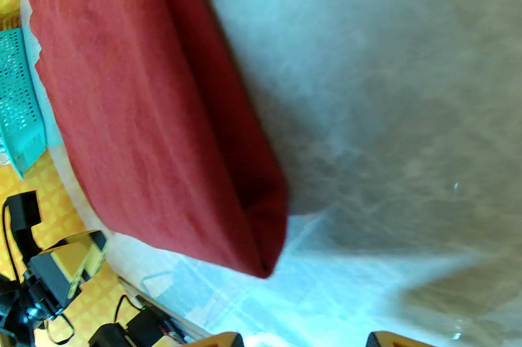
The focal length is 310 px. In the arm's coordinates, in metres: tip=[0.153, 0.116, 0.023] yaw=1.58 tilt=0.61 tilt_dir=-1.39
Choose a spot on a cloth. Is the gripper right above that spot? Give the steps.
Cloth: at (140, 0)
Spot straight below the gripper: (335, 290)
Gap right in the picture ≈ -0.065 m
Gap up in the picture ≈ 0.098 m
Picture right, in the arm's axes = (cos(yaw), sin(yaw)) = (cos(1.58), sin(1.58)) = (-0.009, 1.000)
Picture up, in the arm's axes = (-sin(yaw), cos(yaw)) = (-1.000, -0.009)
Move = gap right × picture right + gap up × picture up = -0.065 × (-0.009, 1.000) + 0.098 × (-1.000, -0.009) = (-0.097, -0.066) m
Target = tip + move = (0.153, 0.116) + (-0.097, -0.066) = (0.056, 0.050) m
Length of the move = √((-0.097)² + (-0.066)²) = 0.117 m
Lined up (within 0.02 m)? 0.117 ≥ 0.02, so no
